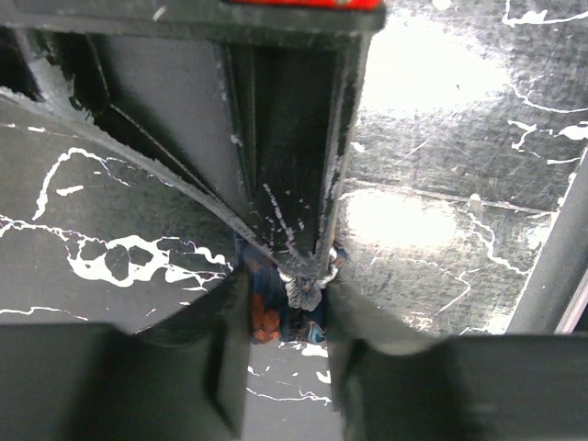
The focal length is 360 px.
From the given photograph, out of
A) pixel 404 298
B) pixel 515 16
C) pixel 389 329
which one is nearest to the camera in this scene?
pixel 389 329

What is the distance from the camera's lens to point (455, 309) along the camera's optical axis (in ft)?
0.541

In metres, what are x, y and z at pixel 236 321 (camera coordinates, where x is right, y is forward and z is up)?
(-0.017, 0.101, -0.027)

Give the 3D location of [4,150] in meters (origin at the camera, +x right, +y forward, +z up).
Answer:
(-0.112, 0.137, 0.028)

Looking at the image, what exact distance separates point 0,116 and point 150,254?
0.244 ft

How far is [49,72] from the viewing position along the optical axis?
6.9cm

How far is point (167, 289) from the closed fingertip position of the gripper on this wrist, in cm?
5.7

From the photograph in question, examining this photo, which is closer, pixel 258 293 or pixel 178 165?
pixel 178 165

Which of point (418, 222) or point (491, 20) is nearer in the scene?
point (491, 20)

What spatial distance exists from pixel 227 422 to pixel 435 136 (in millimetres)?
119

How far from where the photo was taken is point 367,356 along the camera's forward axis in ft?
0.235

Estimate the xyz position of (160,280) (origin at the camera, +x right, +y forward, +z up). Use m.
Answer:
(-0.060, 0.158, -0.025)

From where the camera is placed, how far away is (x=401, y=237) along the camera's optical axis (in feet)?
0.496

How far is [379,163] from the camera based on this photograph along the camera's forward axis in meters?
0.139

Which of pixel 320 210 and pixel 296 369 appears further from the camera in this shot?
pixel 296 369

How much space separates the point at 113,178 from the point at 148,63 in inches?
3.18

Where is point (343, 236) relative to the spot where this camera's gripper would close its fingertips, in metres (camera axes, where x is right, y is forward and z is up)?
(0.022, 0.002, 0.014)

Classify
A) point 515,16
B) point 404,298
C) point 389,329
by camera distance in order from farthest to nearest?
point 404,298
point 515,16
point 389,329

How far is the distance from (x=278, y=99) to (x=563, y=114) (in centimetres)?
12.0

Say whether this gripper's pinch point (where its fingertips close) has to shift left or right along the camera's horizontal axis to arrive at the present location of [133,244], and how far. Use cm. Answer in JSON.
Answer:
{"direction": "left", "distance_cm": 6.7}

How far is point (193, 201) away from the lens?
0.474 ft

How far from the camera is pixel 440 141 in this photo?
0.447 feet

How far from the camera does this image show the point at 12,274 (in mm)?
157

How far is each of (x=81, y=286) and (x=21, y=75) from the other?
0.377 ft

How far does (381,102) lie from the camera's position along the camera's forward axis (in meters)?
0.131

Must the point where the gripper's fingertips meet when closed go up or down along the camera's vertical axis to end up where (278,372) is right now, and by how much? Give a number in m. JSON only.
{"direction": "down", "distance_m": 0.055}

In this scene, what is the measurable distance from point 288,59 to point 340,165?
0.94 inches
